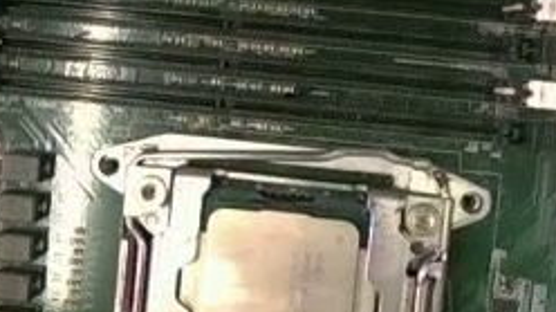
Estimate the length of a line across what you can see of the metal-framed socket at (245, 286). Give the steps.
Real size ≈ 8.4 cm
Opposite edges: (116, 273), (440, 306)
Size in pixels = √((440 - 116)² + (306 - 273)²) = 326 px
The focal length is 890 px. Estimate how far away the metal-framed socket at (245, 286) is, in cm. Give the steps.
Depth = focal length · real size / size in pixels = 890 · 8.4 / 326 = 22.9 cm
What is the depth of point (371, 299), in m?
0.226
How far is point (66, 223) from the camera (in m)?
0.236
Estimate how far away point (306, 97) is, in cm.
23.1
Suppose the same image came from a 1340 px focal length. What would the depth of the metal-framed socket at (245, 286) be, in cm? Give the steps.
Depth = focal length · real size / size in pixels = 1340 · 8.4 / 326 = 34.5 cm
